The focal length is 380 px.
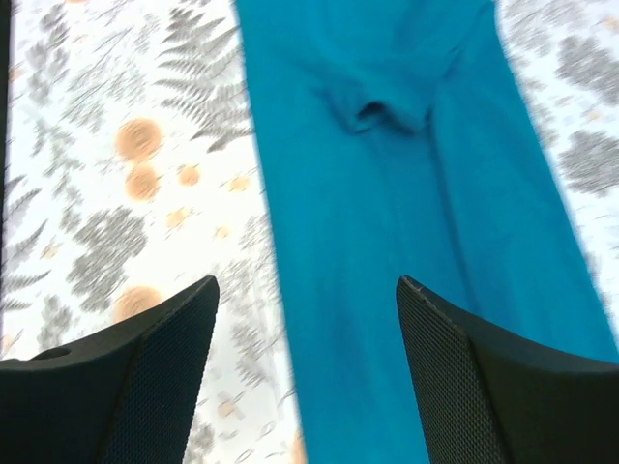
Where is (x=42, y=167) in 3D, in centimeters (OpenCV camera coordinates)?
(-22.8, -5.8, 32.0)

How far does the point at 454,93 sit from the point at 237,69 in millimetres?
190

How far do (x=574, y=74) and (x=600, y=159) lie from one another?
8.2 cm

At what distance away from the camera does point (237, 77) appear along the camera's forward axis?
33.7cm

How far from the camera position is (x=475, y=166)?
0.31 metres

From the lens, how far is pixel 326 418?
10.57 inches

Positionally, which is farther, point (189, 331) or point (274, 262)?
point (274, 262)

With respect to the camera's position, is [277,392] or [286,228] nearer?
[277,392]

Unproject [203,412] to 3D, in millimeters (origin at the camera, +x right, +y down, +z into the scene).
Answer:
(-77, 128, 274)

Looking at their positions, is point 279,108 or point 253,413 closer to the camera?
point 253,413

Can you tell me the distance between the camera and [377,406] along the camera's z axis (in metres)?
0.27

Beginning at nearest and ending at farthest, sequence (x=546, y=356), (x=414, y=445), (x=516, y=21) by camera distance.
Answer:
(x=546, y=356)
(x=414, y=445)
(x=516, y=21)

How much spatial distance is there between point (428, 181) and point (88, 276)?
28.2cm

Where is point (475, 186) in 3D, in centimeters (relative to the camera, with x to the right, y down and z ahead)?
(13.3, -4.0, 30.4)

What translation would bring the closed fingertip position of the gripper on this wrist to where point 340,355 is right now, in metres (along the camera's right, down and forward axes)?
(0.024, 0.068, 0.129)

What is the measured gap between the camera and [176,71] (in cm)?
33.9

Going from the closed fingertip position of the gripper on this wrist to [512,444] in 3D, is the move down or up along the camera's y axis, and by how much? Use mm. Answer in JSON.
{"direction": "down", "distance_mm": 18}

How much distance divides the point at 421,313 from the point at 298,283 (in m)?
0.18

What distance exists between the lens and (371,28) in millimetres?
340

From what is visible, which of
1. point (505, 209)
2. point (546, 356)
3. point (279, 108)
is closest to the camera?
point (546, 356)

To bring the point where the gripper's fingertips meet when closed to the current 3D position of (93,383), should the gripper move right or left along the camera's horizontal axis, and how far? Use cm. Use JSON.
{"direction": "left", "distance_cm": 3.7}

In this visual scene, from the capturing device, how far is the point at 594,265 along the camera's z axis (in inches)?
11.58

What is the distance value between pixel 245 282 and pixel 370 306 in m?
0.10

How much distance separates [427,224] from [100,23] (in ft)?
1.15

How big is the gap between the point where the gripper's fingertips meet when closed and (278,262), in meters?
0.15

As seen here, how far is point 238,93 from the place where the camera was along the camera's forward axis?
0.33 metres

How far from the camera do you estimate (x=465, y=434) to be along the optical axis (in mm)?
85
